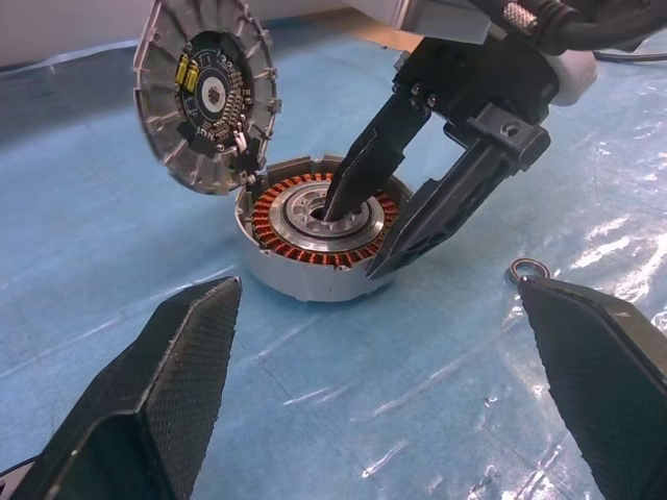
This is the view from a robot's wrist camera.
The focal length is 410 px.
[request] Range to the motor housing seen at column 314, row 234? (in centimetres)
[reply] about 19.2 centimetres
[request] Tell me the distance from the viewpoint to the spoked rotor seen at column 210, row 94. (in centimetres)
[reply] about 18.8 centimetres
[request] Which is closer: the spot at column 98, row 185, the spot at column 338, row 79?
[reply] the spot at column 98, row 185
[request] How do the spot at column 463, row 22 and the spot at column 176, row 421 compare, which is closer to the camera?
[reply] the spot at column 176, row 421
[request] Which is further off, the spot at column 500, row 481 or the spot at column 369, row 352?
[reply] the spot at column 369, row 352
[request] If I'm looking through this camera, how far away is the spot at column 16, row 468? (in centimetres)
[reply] about 14.2 centimetres
